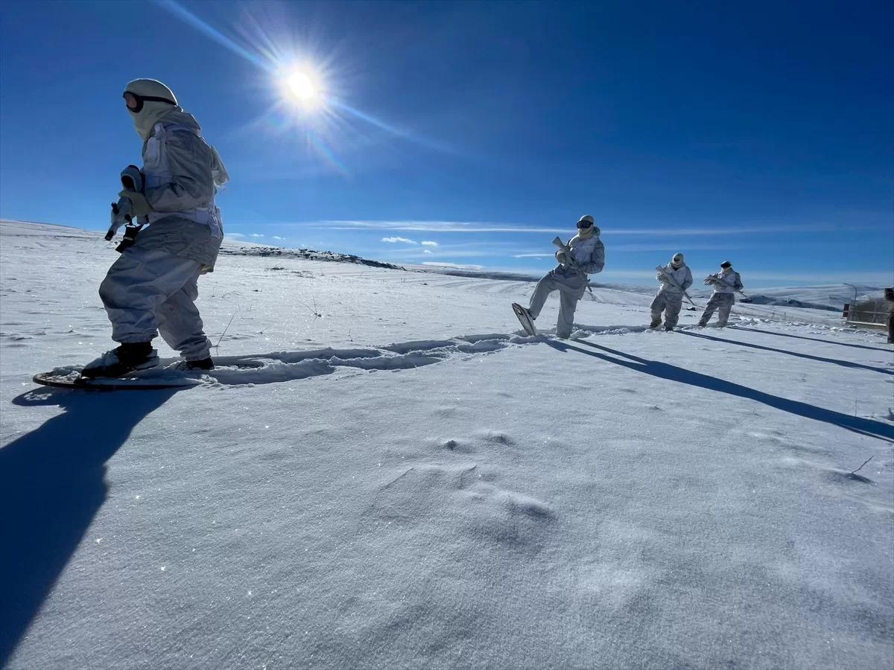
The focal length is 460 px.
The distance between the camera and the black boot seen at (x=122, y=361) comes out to 2.54 m.
